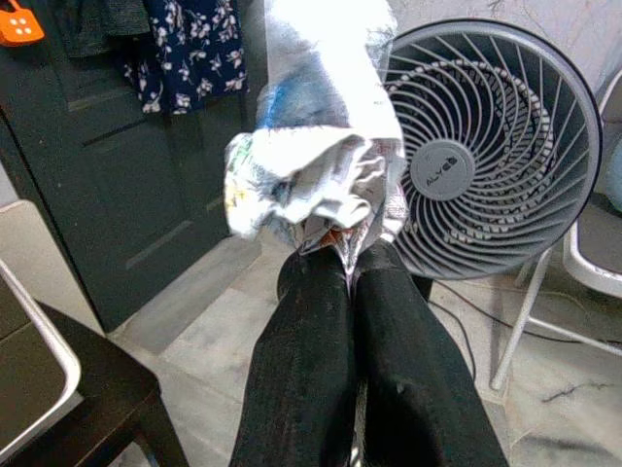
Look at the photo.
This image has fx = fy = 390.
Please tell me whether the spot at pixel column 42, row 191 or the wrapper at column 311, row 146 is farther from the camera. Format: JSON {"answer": "spot at pixel column 42, row 191"}
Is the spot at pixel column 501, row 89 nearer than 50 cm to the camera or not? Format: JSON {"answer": true}
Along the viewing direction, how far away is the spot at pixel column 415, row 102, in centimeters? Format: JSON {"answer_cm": 37}
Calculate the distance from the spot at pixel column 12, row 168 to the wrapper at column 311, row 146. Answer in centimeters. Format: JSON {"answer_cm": 86}
